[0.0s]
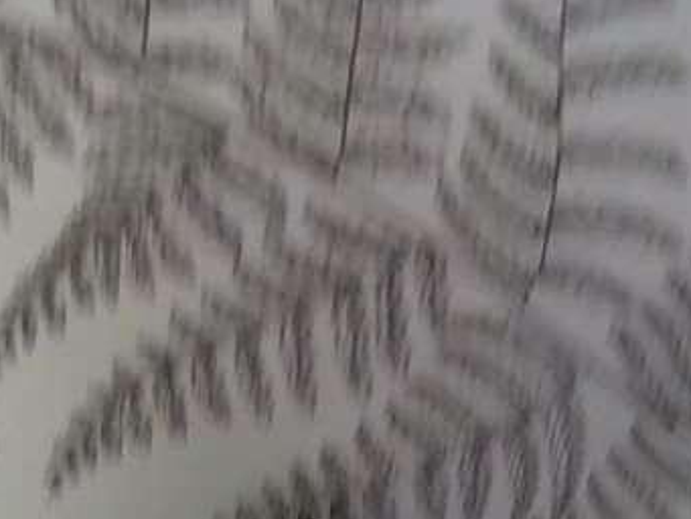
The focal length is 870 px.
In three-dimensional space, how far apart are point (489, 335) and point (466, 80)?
2.7cm
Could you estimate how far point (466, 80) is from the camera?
8.6cm
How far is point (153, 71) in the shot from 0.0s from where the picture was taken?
8.0cm
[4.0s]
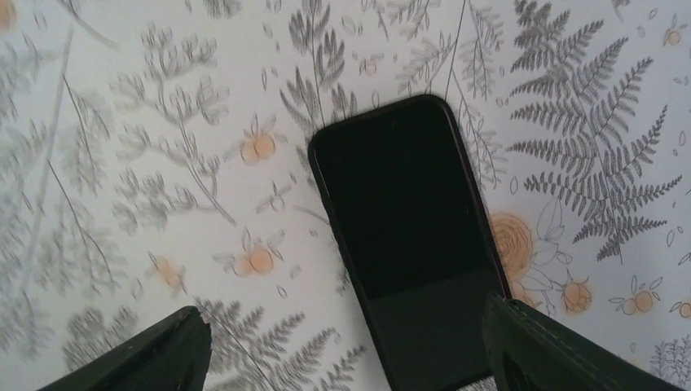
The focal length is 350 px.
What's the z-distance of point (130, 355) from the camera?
6.6cm
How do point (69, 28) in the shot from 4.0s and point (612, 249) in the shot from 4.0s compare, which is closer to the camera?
point (69, 28) in the shot from 4.0s
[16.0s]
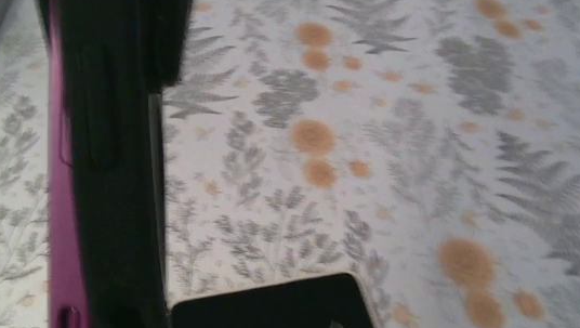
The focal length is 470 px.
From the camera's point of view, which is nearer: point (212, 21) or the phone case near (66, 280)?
the phone case near (66, 280)
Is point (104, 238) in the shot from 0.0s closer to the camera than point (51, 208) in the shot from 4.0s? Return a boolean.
true
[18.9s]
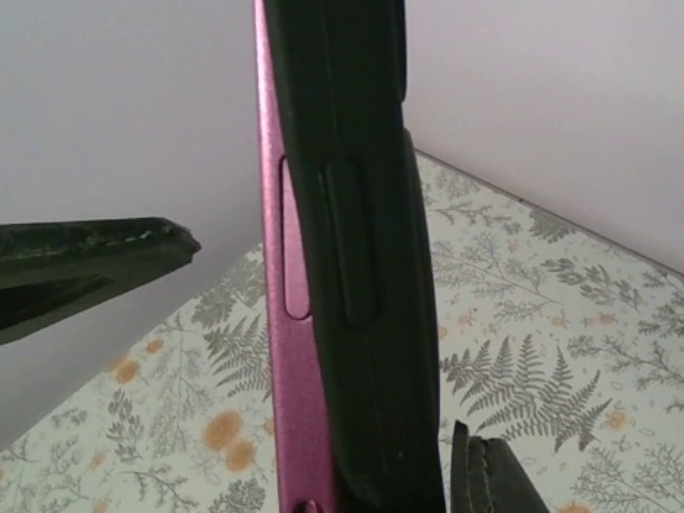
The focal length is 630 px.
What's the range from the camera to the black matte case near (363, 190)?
6.1cm
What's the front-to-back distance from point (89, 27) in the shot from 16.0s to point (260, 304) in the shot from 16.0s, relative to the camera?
26.6cm
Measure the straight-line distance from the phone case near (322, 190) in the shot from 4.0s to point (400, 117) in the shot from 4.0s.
5.3cm
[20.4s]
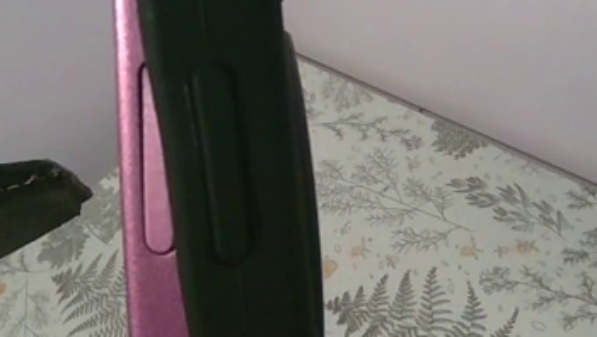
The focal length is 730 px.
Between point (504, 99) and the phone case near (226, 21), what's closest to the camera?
the phone case near (226, 21)
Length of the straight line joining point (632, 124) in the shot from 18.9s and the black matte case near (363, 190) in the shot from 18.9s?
46.3cm
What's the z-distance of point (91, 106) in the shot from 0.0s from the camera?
8.0cm
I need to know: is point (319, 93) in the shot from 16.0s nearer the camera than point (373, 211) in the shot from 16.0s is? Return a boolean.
false
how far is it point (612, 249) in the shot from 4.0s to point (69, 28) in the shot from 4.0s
30.7cm
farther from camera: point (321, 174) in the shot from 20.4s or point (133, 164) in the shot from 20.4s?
point (321, 174) in the shot from 20.4s
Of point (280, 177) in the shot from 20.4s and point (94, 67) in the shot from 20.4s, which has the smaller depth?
point (280, 177) in the shot from 20.4s
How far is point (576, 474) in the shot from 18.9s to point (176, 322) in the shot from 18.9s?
49.3cm
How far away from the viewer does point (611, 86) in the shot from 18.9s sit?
44.8cm
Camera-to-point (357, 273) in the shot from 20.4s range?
56.9cm
